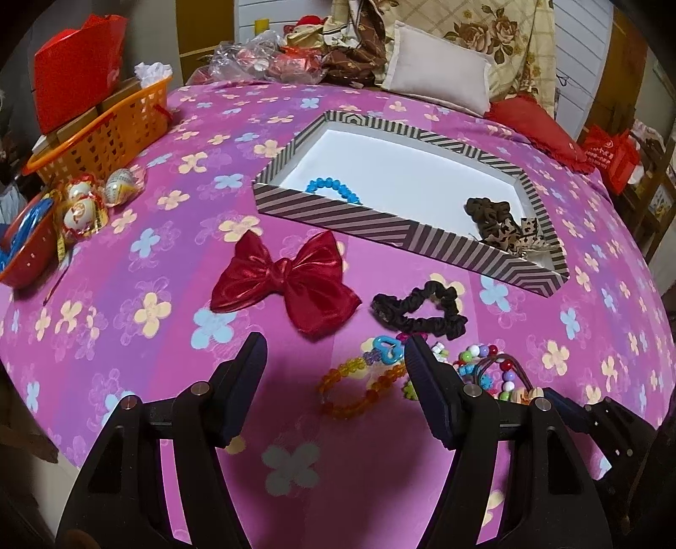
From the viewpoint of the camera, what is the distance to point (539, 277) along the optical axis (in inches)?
7.66

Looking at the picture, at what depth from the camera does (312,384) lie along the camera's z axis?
0.521 feet

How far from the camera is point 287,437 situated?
13.7cm

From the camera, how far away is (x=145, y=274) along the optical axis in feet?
0.649

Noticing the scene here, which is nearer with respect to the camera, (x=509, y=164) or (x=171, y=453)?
(x=171, y=453)

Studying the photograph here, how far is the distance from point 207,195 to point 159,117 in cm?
29.3

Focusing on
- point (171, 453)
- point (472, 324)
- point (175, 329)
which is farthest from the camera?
point (472, 324)

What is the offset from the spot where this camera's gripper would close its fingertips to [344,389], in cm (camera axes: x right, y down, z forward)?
(0.7, 3.8, 2.8)

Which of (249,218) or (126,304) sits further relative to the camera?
(249,218)

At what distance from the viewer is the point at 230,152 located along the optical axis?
31.2 centimetres

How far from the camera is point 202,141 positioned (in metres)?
0.353

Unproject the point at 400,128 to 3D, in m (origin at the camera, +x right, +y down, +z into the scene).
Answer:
(0.099, -0.222, 0.337)

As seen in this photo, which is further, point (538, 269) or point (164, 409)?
point (538, 269)

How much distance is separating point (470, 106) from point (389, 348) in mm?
926

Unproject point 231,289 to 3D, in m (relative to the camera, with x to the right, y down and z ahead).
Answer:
(-0.076, 0.009, 0.181)

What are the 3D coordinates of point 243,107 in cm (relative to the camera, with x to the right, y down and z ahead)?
(-19.4, -35.8, 44.4)

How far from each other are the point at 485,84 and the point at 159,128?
3.508 ft

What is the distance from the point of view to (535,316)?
19.8 cm

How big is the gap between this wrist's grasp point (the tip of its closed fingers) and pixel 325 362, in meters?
0.045

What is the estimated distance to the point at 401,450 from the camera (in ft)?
0.443

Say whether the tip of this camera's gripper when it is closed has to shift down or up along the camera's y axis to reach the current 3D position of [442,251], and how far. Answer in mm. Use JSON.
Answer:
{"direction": "up", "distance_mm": 57}

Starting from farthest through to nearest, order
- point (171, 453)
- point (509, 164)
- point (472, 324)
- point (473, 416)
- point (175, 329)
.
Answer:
point (509, 164), point (472, 324), point (175, 329), point (171, 453), point (473, 416)

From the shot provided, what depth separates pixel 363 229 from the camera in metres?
0.224

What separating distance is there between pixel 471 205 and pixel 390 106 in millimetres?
382

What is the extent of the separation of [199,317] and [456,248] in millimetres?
217

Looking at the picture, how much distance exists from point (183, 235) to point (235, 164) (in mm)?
133

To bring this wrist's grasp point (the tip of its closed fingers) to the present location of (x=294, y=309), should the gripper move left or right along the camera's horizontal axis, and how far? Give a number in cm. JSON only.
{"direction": "left", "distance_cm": 2.6}
